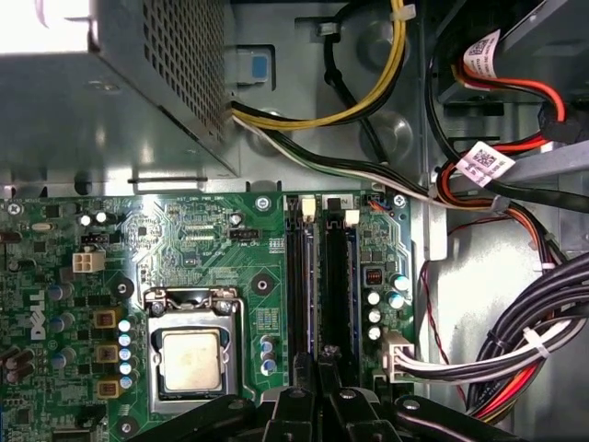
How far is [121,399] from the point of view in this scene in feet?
0.640

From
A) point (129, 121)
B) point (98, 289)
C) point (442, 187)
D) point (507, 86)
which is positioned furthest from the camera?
point (98, 289)

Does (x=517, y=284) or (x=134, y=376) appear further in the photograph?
(x=517, y=284)

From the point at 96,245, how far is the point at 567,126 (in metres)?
0.215

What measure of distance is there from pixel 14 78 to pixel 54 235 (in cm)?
15.9

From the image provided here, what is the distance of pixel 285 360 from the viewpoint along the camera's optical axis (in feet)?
0.629

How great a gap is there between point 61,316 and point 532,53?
0.824 ft

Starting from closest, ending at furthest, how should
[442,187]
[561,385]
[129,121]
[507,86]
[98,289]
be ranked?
[129,121]
[507,86]
[442,187]
[98,289]
[561,385]

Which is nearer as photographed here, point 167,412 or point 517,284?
point 167,412

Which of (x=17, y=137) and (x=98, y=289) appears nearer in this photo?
(x=17, y=137)

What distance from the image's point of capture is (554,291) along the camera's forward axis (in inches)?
5.60

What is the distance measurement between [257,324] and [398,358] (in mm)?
74

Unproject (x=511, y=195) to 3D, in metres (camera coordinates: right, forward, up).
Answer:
(0.080, 0.133, 0.011)

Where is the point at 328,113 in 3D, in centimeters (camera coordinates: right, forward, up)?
(2.0, 20.6, 6.3)

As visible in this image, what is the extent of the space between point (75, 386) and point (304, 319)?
5.11 inches

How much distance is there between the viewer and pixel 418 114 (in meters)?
0.207

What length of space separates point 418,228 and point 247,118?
110mm

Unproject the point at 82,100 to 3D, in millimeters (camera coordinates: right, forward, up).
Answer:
(-43, 74, 26)

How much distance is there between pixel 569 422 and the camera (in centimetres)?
21.6

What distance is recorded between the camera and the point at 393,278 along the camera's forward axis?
0.190 m

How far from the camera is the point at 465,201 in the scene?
0.175 meters

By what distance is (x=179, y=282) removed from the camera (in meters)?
0.195

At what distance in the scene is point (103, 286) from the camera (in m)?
0.195
